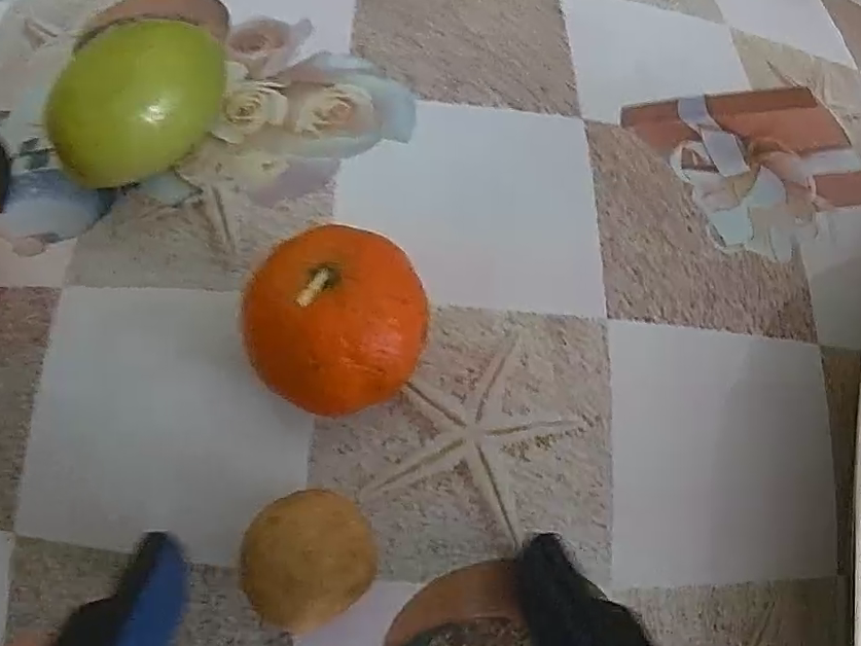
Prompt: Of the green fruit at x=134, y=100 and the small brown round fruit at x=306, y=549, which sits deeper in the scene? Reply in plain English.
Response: Of the green fruit at x=134, y=100 and the small brown round fruit at x=306, y=549, the one farther from the camera is the green fruit.

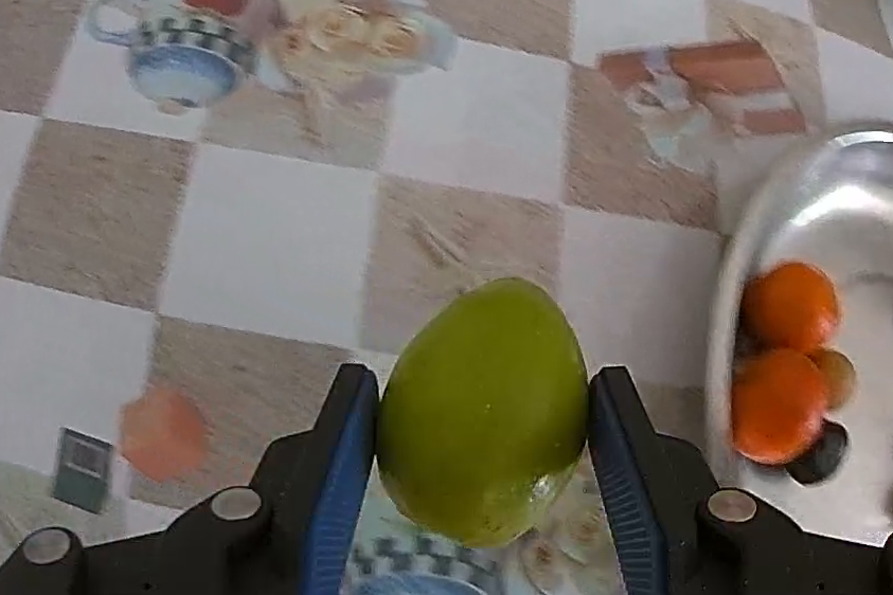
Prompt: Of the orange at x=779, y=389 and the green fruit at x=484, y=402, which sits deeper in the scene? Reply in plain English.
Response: Of the orange at x=779, y=389 and the green fruit at x=484, y=402, the one farther from the camera is the orange.

